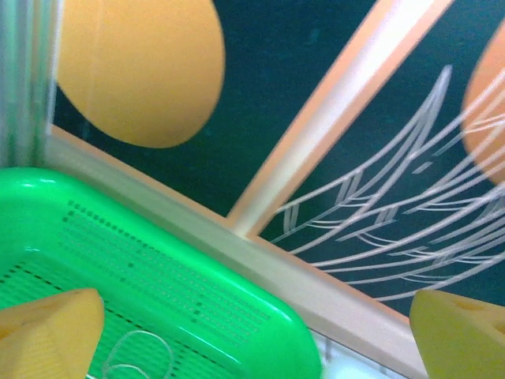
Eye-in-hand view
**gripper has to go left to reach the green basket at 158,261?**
yes

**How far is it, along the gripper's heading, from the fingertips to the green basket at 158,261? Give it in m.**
0.193

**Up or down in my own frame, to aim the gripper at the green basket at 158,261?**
down

